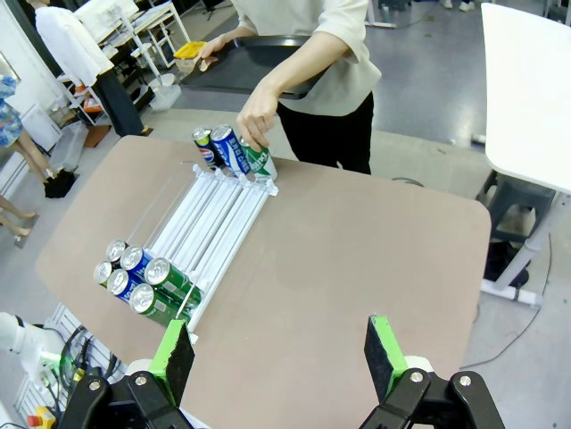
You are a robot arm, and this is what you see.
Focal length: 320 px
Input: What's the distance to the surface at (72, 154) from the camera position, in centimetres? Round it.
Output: ~263 centimetres
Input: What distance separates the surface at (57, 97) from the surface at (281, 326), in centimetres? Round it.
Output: ~425 centimetres
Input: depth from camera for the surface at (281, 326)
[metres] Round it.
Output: ~0.56 metres
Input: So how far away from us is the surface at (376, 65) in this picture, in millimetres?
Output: ~2407 millimetres
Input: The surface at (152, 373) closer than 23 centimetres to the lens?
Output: Yes
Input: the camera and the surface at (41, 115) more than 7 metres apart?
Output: No
